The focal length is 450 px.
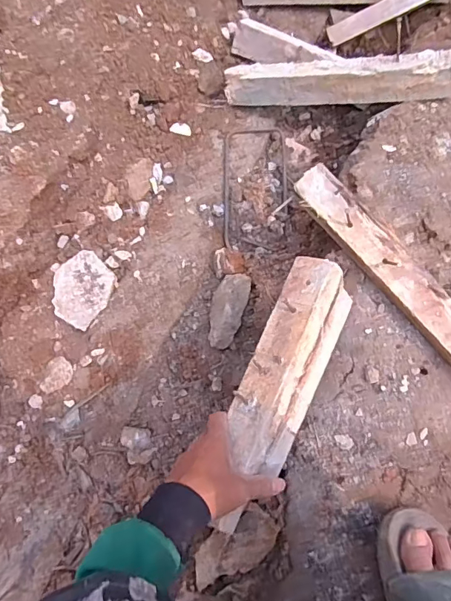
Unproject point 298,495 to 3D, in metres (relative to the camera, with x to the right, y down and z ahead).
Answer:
(0.090, 0.241, 0.546)

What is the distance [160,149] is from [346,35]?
40.5 cm

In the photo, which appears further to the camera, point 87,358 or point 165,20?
point 165,20

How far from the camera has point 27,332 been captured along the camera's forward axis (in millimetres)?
772

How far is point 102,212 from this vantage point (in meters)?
0.802

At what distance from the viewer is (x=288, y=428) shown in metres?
0.528

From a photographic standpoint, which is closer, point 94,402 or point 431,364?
point 431,364

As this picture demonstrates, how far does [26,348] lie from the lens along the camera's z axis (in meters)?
0.768

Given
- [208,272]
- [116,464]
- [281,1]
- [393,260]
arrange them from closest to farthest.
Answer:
[393,260] → [116,464] → [208,272] → [281,1]

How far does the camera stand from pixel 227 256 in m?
0.765

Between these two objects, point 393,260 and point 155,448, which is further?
point 155,448

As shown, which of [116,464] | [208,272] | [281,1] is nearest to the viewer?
[116,464]

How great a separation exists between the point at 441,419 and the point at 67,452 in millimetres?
564

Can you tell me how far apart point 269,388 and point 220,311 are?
231 millimetres

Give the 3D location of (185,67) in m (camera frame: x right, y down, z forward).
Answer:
(-0.076, -0.446, 0.869)

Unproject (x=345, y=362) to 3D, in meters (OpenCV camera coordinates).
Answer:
(0.161, 0.084, 0.596)

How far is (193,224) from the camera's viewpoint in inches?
32.13

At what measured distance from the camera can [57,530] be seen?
2.288 feet

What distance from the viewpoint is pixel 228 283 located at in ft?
2.439

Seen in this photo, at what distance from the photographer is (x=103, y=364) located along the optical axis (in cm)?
75.6

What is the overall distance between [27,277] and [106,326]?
0.152 m

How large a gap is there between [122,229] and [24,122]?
230 millimetres

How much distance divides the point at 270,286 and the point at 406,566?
0.423 meters
